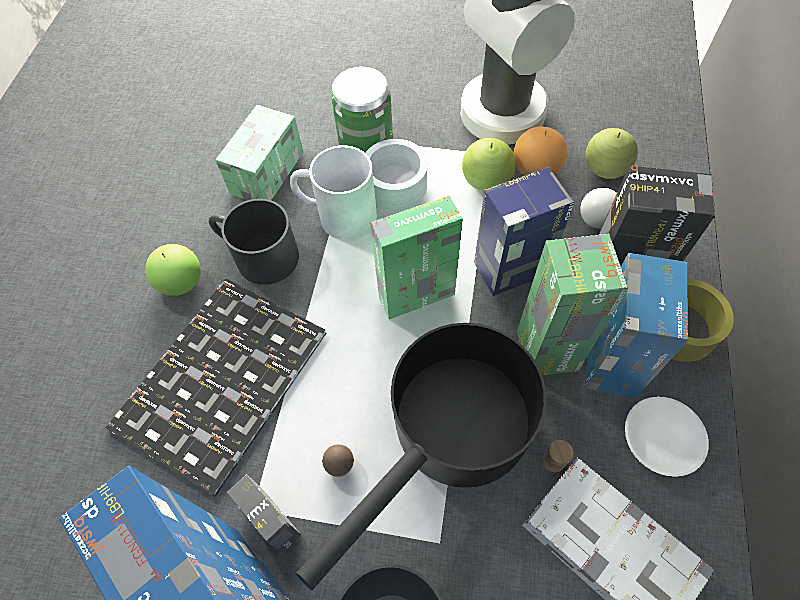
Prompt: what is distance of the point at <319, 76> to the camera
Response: Somewhere near 41.4 in.

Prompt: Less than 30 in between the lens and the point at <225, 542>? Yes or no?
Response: Yes.

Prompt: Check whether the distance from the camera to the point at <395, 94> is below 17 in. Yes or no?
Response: No.

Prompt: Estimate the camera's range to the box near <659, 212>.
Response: About 27.5 in from the camera.

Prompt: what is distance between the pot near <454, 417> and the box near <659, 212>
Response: It's about 13.4 in.

